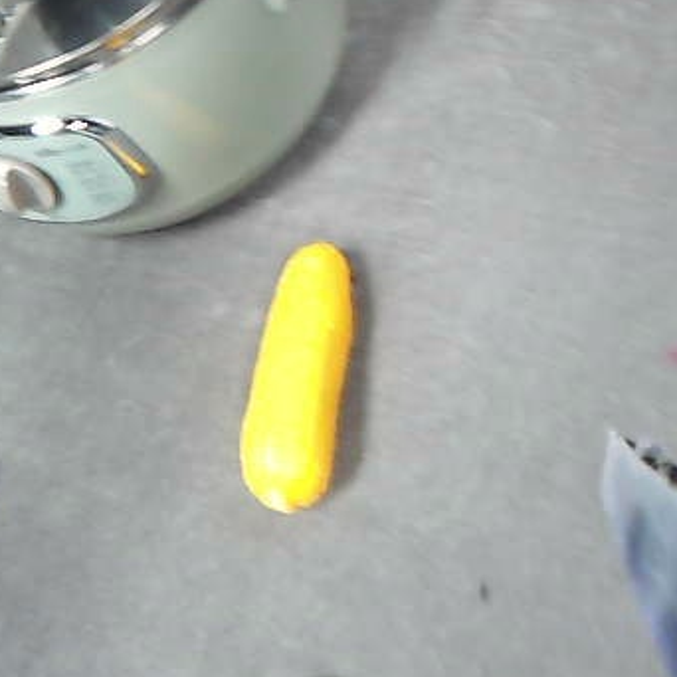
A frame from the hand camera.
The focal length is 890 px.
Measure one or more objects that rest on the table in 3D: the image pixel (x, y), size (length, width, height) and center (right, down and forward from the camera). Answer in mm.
- yellow cucumber: [290, 426]; [129, 39, 35]; [-15, 17, 423] mm

